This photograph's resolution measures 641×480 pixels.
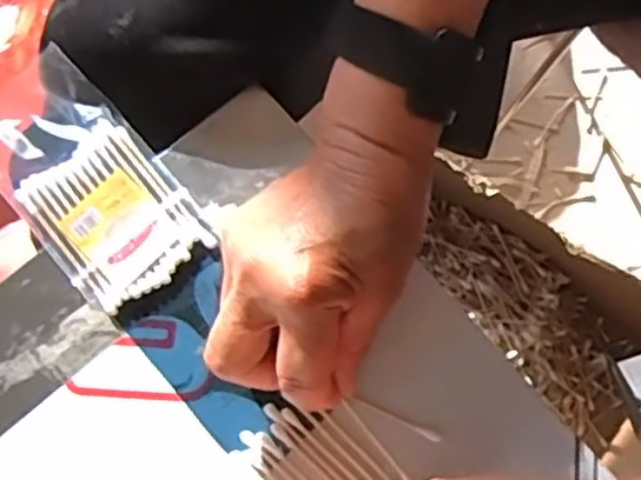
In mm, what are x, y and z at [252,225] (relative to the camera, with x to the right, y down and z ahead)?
(-28, -6, 312)

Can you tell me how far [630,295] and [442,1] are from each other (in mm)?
464

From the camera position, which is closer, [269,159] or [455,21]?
[455,21]

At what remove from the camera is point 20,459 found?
0.348 m

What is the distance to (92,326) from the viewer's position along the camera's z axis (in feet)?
1.168

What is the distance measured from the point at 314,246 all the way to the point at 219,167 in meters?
0.100

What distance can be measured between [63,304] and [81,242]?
1.18 inches

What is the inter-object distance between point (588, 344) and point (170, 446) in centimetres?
54.5

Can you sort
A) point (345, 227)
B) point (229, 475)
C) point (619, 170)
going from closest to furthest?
point (345, 227) < point (229, 475) < point (619, 170)

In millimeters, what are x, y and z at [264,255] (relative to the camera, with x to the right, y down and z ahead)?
(-22, 6, 297)

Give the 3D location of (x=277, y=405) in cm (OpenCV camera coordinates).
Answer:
(-1.9, 7.5, 34.7)

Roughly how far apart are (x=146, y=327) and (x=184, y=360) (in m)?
0.023

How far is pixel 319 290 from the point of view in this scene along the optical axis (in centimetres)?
28.7

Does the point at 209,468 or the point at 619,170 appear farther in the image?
the point at 619,170

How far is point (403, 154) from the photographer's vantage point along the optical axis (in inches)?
12.03

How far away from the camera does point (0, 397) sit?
1.151 feet

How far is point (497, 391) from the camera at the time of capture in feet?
1.172

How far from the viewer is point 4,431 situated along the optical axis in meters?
0.348

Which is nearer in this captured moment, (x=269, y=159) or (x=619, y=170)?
(x=269, y=159)

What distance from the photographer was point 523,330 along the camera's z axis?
0.718 metres

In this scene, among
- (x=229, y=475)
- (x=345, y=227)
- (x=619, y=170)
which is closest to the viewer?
(x=345, y=227)

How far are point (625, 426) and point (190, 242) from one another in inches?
20.54

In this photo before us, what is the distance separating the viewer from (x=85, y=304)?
35.8 centimetres
